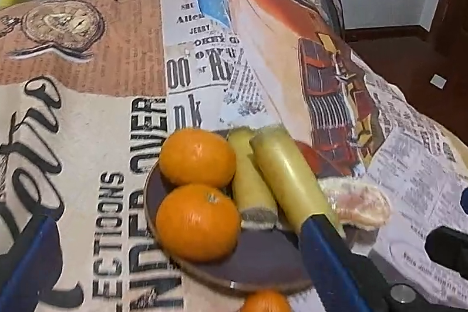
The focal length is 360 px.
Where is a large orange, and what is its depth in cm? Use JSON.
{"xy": [197, 222], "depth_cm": 24.5}
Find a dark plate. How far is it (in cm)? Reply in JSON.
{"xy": [266, 259], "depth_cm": 26.9}
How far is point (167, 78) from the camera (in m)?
0.468
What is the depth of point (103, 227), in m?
0.294
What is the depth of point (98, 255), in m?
0.273
